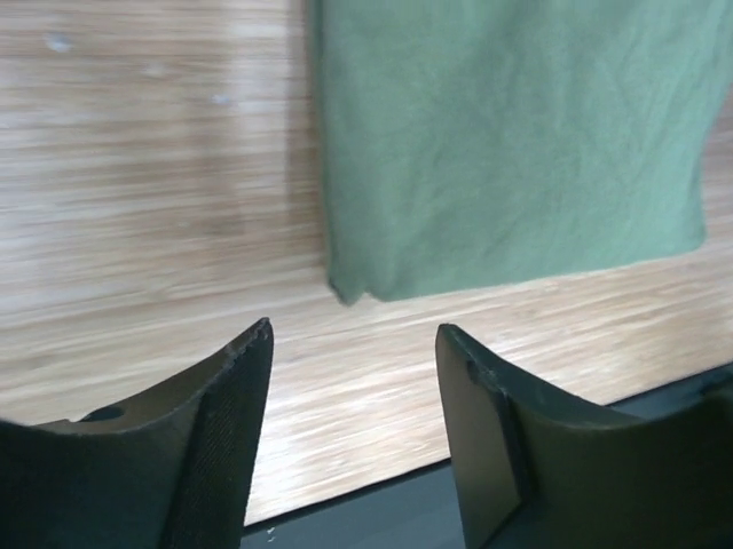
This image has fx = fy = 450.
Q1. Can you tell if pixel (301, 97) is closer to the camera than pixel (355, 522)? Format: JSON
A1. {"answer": true}

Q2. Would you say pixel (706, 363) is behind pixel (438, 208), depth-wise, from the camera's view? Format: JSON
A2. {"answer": true}

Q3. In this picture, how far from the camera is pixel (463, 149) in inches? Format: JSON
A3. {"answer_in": 7.3}

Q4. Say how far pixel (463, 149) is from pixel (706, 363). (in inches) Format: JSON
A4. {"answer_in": 10.9}

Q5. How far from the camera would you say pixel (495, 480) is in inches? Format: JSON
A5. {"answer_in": 3.5}

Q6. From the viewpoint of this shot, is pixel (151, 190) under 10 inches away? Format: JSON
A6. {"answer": true}

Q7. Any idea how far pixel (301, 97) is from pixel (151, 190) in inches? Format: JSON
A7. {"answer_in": 2.3}

